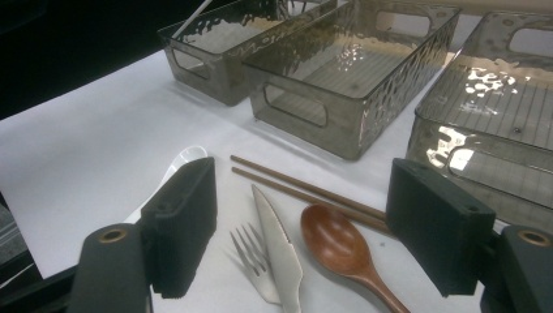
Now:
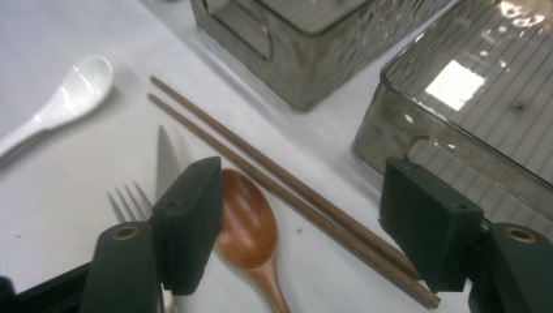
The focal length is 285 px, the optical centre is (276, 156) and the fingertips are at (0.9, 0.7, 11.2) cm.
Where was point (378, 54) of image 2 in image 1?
[396, 114]
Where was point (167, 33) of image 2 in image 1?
[233, 126]
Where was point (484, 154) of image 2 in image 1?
[516, 148]
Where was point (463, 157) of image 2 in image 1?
[499, 154]
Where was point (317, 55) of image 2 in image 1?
[363, 115]
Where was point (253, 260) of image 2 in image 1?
[357, 267]
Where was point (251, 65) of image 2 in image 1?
[304, 136]
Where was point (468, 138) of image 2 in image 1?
[494, 137]
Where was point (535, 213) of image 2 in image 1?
out of view
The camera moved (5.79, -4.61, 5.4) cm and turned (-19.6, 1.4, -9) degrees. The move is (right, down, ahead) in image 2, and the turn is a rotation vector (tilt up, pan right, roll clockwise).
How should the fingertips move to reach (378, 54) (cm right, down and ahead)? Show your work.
In image 1: (396, 114)
Lens distortion: small
Without the rotation = (396, 114) rotated by (19.6, -1.4, 9) degrees = (414, 28)
Disparity in x = 414 − 378 = 36 px
Pixels from centre = 414 − 276 = 138 px
Depth = (focal length × move right − pixels from centre × move ahead) ÷ disparity = (285 × 5.79 − 138 × 5.4) ÷ 36 = (1650.15 − 745.2) ÷ 36 = 904.95 ÷ 36 = 25.1 cm
Right of the camera ≈ 9.1 cm
Down from the camera ≈ -9.1 cm
From the fingertips = (right, down, depth) − fingertips = (9.1, -9.1, 25.1) − (0.9, 0.7, 11.2) = (8.2, -9.8, 13.9) cm
Between the fingers? no
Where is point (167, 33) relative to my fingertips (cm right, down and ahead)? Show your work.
In image 1: (233, 126)
Lens distortion: small
Without the rotation = (233, 126) rotated by (19.6, -1.4, 9) degrees = (235, 11)
Disparity in x = 235 − 167 = 68 px
Pixels from centre = 235 − 276 = -41 px
Depth = (focal length × move right − pixels from centre × move ahead) ÷ disparity = (285 × 5.79 − (-41) × 5.4) ÷ 68 = (1650.15 − (-221.4)) ÷ 68 = 1871.55 ÷ 68 = 27.5 cm
Right of the camera ≈ -10.6 cm
Down from the camera ≈ -12.1 cm
From the fingertips = (right, down, depth) − fingertips = (-10.6, -12.1, 27.5) − (0.9, 0.7, 11.2) = (-11.5, -12.8, 16.3) cm
Between the fingers? no
